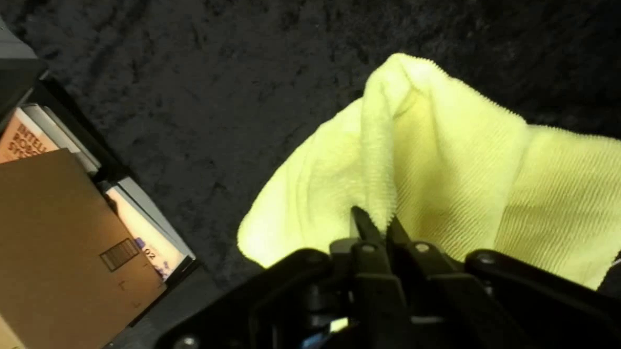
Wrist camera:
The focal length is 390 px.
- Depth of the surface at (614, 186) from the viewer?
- 18.3 cm
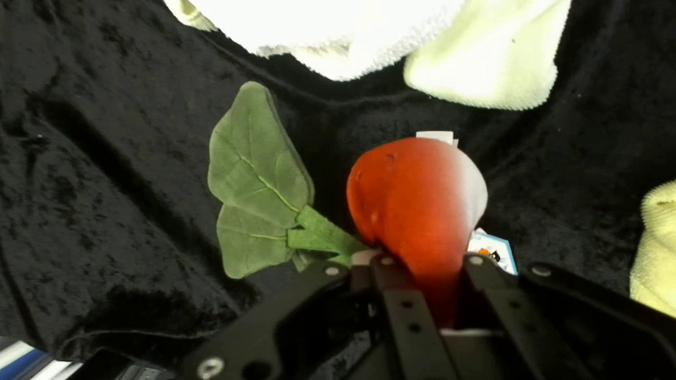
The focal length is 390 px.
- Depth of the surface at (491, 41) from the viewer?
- 20.1 cm
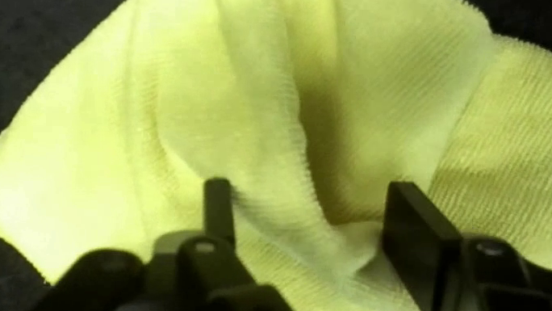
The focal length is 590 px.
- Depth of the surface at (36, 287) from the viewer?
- 24.1 cm
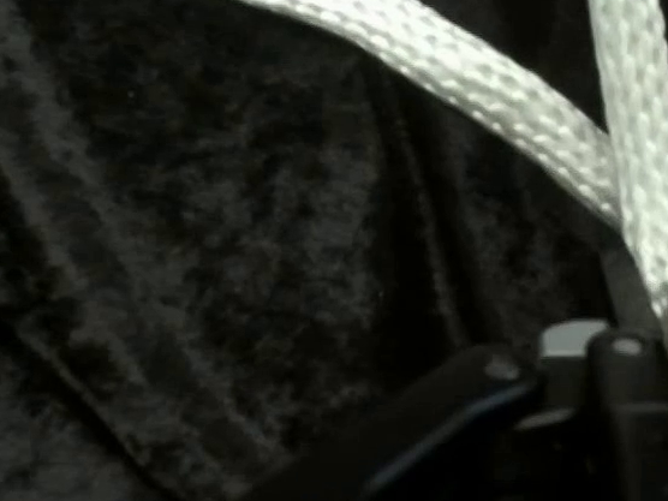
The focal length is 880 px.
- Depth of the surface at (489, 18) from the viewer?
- 17.4 cm
